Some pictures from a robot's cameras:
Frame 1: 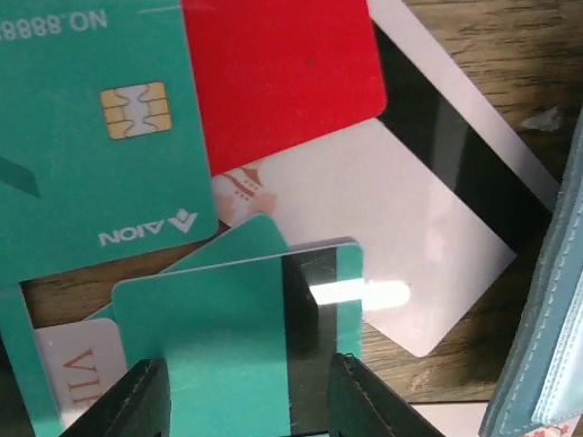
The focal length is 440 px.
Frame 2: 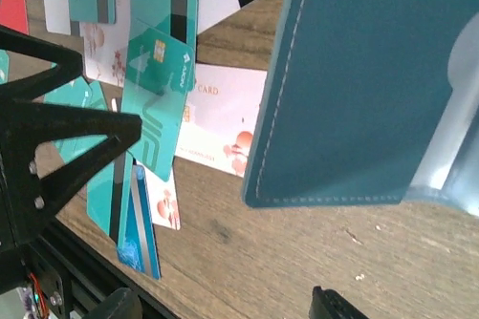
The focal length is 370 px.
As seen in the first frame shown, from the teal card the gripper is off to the right.
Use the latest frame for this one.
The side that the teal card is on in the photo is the left.
